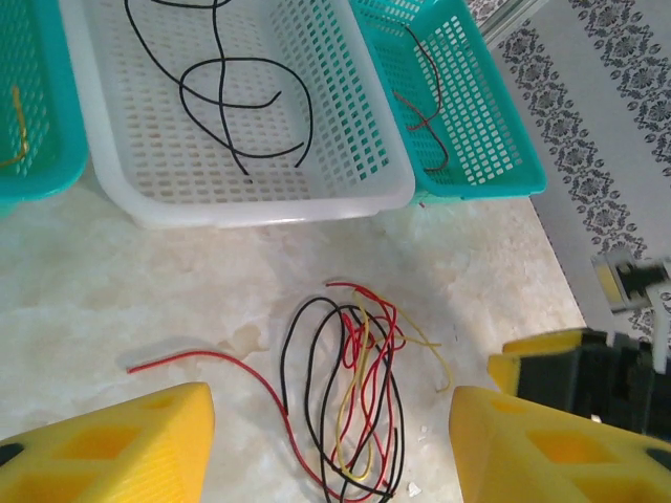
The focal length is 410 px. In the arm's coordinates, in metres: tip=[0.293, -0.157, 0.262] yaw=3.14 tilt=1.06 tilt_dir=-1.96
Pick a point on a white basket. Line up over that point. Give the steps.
White basket: at (161, 168)
Going straight down, the gripper lands at: (127, 445)
Error right in the image ~ -0.021 m (as if seen from straight overhead; perspective puts the point's pixel right of the landing spot)
Error up in the image ~ 0.218 m
Image right, in the arm's axes = (cos(yaw), sin(yaw)) = (cos(3.14), sin(3.14)) = (-1.000, 0.002)
Image up, in the arm's axes = (-sin(yaw), cos(yaw)) = (-0.002, -1.000)
Move = error right * image right + error up * image up = -0.021 * (-1.000, 0.002) + 0.218 * (-0.002, -1.000) = (0.021, -0.218) m
Target = tip + move = (0.293, -0.157) + (0.021, -0.218) = (0.314, -0.375) m
Distance to move = sqrt(0.021**2 + (-0.218)**2) = 0.219 m
Lined up already (within 0.02 m)? 0.219 >= 0.02, so no
